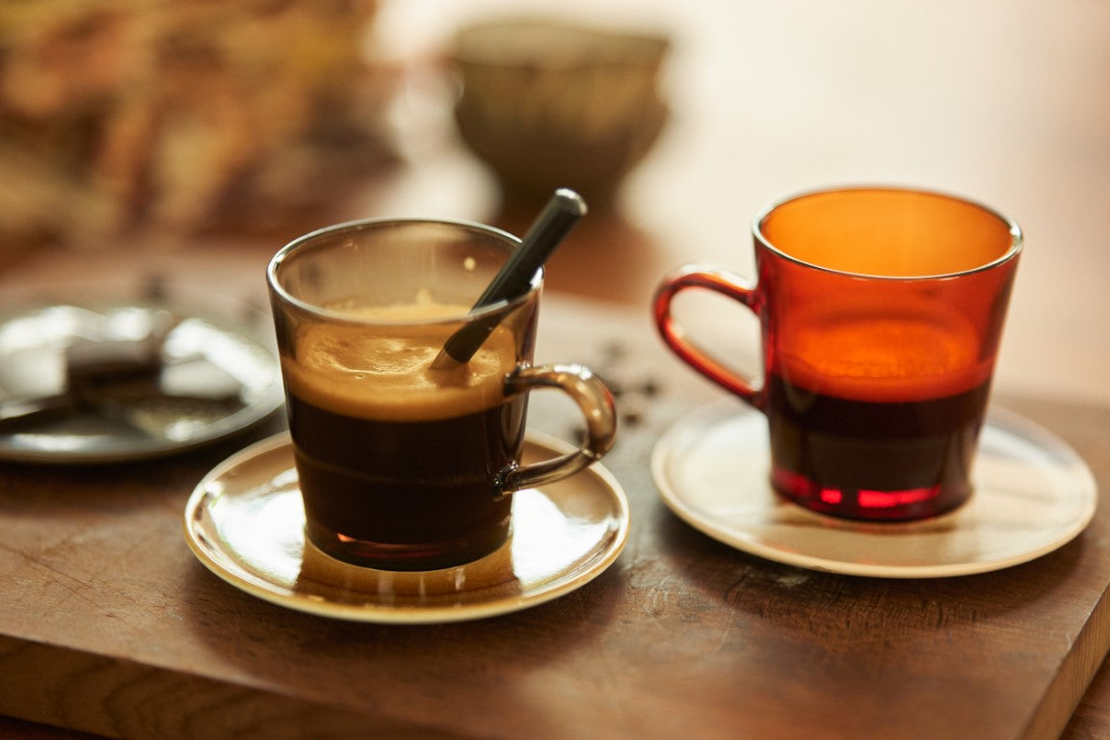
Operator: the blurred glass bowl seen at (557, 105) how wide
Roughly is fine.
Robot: About 4 inches, judging by the image.
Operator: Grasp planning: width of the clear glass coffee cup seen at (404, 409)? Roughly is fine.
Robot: That'd be about 3 inches.
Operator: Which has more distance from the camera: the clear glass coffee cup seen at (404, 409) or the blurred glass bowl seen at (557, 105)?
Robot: The blurred glass bowl is further.
